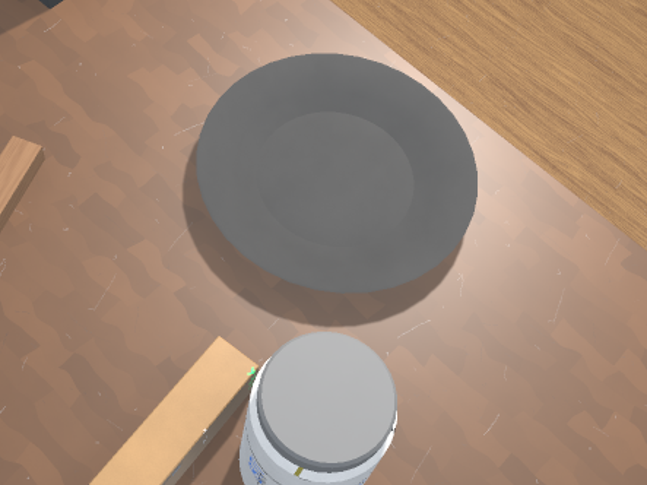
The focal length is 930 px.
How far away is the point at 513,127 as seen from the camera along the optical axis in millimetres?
1810

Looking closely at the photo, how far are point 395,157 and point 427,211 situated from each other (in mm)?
58

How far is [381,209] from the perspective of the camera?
745 millimetres

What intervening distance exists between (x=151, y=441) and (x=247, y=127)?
27.8 centimetres

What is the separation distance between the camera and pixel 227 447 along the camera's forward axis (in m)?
0.642

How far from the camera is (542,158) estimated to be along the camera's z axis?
1.784 m

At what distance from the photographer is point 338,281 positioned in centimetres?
69.3

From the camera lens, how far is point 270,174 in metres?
0.747

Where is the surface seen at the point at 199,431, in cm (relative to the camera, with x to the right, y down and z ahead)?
(-8.0, 12.2, 60.3)

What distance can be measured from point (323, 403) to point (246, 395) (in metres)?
0.141

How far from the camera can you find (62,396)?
2.111 ft

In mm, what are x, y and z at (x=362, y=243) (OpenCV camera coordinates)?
(31, 0, 728)

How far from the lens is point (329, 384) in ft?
1.741

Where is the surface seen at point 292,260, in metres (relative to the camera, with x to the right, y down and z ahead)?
(-0.023, 0.014, 0.701)

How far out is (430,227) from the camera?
28.87 inches
